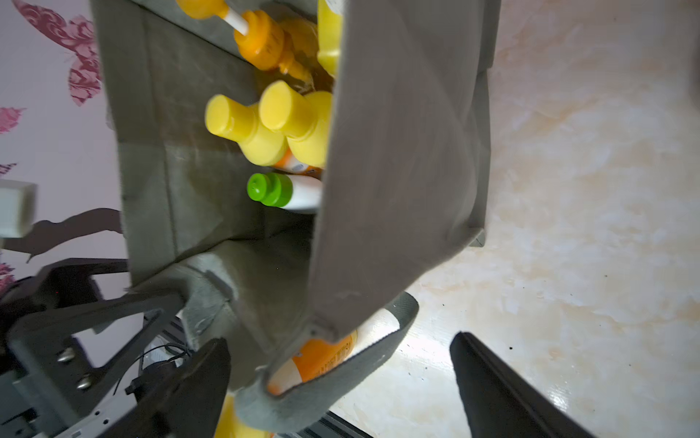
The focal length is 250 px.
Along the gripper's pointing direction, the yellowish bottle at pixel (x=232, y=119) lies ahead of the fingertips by 0.126 m.
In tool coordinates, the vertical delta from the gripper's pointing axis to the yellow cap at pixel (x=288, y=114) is 0.069 m up.
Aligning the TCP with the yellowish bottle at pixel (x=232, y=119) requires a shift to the left.
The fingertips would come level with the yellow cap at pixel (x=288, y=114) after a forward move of 0.101 m.
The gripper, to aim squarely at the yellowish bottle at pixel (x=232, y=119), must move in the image up.
